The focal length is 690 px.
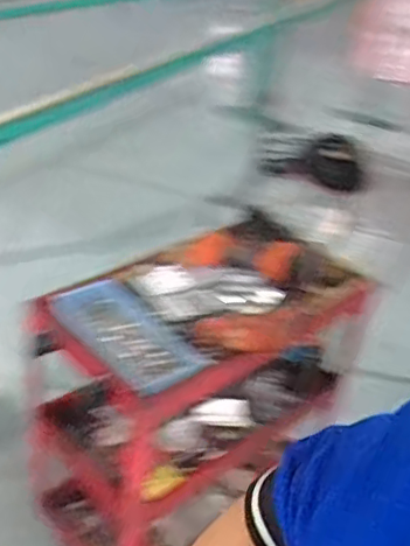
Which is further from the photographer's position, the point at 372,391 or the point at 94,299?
the point at 372,391

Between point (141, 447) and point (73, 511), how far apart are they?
321 mm

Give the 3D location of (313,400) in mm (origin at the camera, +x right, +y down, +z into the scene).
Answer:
(251, 299, 1616)

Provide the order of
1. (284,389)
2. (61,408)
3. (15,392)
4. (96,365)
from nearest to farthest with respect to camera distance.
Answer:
(96,365) → (61,408) → (284,389) → (15,392)

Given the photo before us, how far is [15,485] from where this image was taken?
1.783 m

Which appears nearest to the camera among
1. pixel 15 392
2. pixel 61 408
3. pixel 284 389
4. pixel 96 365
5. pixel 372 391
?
pixel 96 365

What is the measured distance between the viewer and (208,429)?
4.896 feet

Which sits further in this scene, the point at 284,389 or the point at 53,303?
the point at 284,389

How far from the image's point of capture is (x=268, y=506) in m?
0.399

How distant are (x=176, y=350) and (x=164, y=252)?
0.259 metres

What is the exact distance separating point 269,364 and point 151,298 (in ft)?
1.316

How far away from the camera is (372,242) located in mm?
2730

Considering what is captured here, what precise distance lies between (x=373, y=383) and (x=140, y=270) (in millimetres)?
1066

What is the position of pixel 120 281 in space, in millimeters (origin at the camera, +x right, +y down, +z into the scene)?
(-167, 19, 1361)

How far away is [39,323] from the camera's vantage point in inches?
49.67

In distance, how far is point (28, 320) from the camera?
4.159 feet

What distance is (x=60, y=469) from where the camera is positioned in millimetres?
1494

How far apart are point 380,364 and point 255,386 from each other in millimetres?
1027

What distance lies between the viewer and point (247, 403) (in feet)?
5.000

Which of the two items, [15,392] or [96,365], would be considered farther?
[15,392]

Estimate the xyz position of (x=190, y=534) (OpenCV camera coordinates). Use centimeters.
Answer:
(-3.2, 58.8, 153.8)

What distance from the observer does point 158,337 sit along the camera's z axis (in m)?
1.251

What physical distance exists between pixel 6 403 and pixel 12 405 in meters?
0.016
